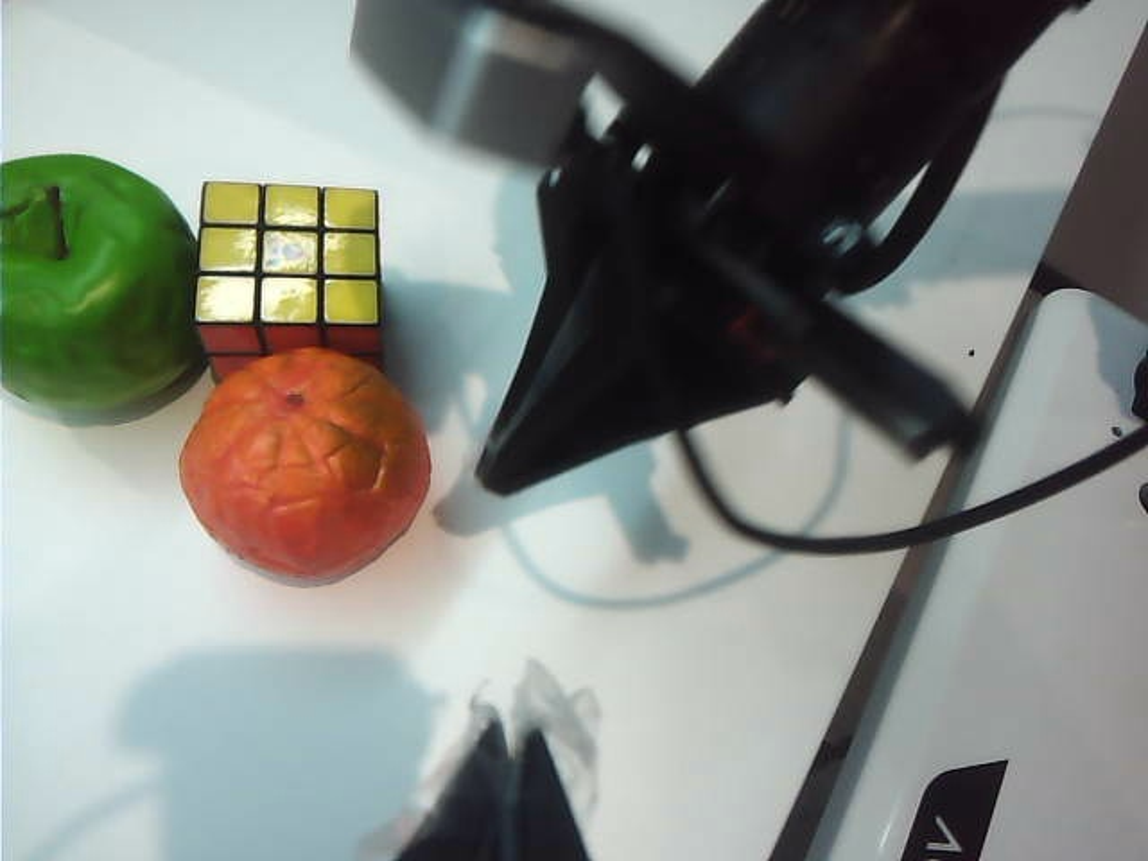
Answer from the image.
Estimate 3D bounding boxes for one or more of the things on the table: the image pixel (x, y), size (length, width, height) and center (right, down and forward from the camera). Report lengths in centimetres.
1. orange persimmon fruit: [307, 463]; [6.5, 6.4, 7.0]; [-8.3, 1.8, 26.7] cm

